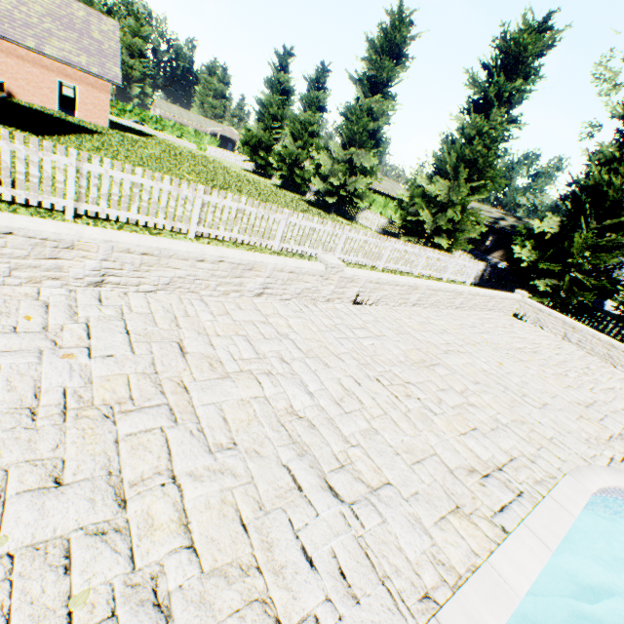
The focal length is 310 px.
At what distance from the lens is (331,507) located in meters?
2.67

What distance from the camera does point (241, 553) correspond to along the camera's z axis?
2.14 metres

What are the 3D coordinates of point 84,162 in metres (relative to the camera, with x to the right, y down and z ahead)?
(-4.51, -2.97, 6.18)

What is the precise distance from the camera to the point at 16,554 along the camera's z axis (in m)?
1.76

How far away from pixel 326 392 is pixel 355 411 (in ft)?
1.45

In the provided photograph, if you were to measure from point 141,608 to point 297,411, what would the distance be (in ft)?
6.73

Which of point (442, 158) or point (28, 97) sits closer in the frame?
point (442, 158)

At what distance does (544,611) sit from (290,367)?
19.3 ft

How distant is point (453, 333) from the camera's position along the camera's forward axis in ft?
26.8

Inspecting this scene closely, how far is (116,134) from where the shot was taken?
2320cm

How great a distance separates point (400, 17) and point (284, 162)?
1334 cm

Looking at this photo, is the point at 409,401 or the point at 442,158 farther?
the point at 442,158

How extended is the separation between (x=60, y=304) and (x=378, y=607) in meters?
4.43

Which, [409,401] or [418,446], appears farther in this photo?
[409,401]

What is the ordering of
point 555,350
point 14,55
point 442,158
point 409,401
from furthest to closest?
1. point 14,55
2. point 442,158
3. point 555,350
4. point 409,401

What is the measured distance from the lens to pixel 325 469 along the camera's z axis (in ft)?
9.80

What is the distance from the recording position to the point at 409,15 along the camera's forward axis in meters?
20.4

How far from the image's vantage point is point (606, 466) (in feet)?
15.6

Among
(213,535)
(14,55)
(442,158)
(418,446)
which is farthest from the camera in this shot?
(14,55)

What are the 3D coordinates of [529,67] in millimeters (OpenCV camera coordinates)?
(10002, -11210, 14320)

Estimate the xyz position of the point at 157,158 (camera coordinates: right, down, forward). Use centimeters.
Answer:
(-940, -934, 1897)

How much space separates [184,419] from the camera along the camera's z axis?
294 cm

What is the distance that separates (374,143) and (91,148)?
18.5 meters
